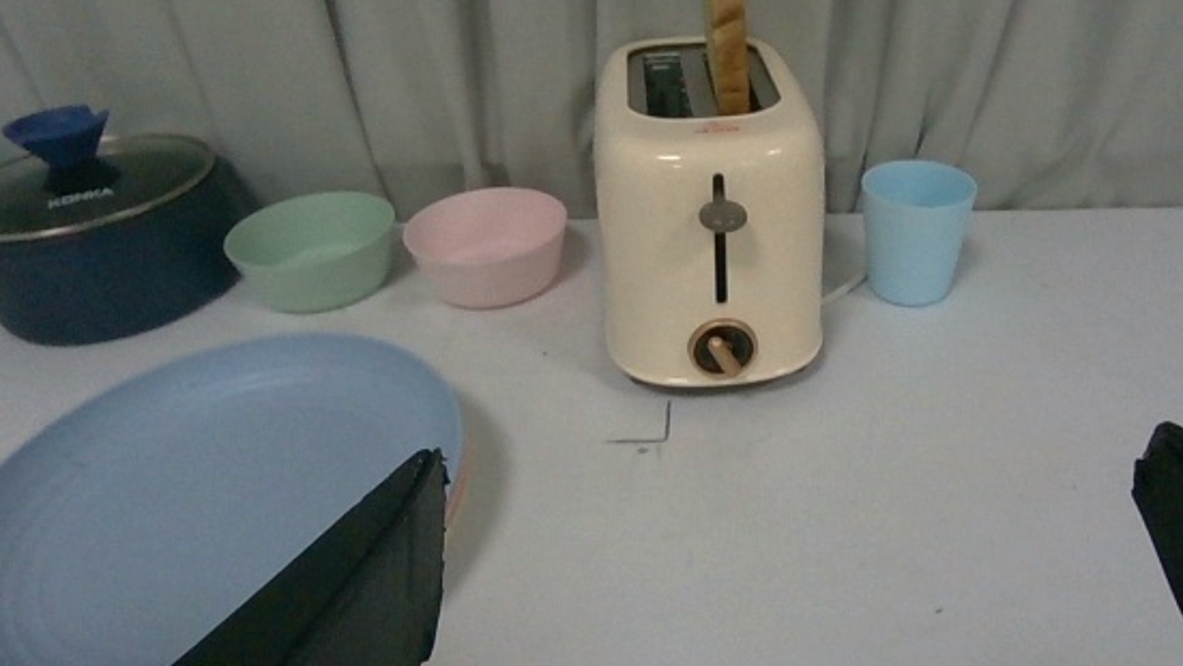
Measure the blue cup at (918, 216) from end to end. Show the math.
Real size ~ 10.5 cm
Opposite edges: (918, 160), (918, 303)
Apparent size = 303 - 160 = 143 px
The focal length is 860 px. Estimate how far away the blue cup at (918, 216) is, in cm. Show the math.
Distance from the camera = focal length * real size / apparent size = 860 * 10.5 / 143 = 63.1 cm
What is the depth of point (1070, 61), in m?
0.64
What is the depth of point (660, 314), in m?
0.48
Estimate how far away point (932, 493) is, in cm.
44.5
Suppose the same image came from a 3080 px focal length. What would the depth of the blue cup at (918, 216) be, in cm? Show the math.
Distance from the camera = focal length * real size / apparent size = 3080 * 10.5 / 143 = 226.2 cm
